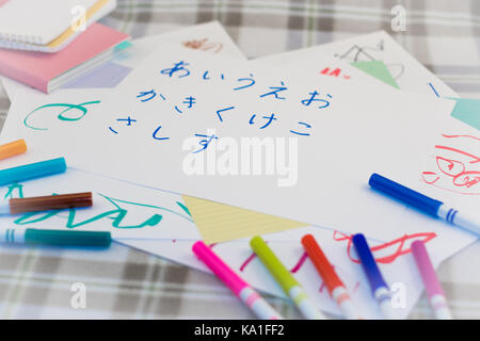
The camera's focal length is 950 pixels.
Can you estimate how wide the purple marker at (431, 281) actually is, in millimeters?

9 millimeters

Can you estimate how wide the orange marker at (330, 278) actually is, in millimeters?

9 millimeters

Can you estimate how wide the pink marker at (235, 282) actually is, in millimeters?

9 millimeters

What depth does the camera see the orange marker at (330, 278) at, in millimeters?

563 millimeters

